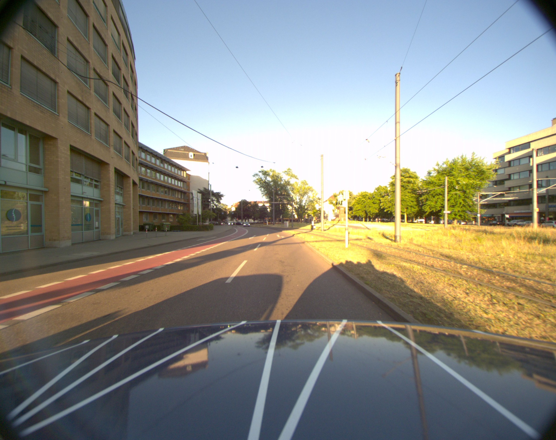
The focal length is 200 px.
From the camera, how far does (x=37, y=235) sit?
11.6m

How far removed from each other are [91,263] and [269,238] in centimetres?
1332

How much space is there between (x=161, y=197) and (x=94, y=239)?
27.5 meters

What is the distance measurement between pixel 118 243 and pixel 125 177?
11.3 meters

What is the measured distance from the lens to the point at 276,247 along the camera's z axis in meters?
12.5

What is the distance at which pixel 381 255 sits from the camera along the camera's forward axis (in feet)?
30.3

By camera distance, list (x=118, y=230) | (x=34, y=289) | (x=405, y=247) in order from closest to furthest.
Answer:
(x=34, y=289) → (x=405, y=247) → (x=118, y=230)

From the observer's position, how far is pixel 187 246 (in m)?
14.6

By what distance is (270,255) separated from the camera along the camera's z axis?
32.0ft

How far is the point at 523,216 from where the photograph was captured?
56652mm

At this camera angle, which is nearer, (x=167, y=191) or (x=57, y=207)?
(x=57, y=207)

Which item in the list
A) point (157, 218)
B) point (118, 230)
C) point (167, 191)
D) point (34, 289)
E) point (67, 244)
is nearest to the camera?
point (34, 289)

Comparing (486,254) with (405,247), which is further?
(405,247)

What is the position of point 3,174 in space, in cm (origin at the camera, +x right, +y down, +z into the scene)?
(-1406, -244, 997)

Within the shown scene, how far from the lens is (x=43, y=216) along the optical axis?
39.1 ft

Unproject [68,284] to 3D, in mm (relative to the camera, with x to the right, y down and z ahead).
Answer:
(-6360, 1875, 5912)

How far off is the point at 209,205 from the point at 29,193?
42179 mm

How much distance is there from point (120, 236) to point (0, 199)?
1255cm

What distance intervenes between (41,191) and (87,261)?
250 inches

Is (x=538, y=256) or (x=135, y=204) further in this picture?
(x=135, y=204)

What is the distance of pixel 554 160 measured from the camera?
151ft

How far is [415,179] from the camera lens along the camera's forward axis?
5449cm

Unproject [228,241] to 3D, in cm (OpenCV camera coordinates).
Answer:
(-460, 175, 1777)
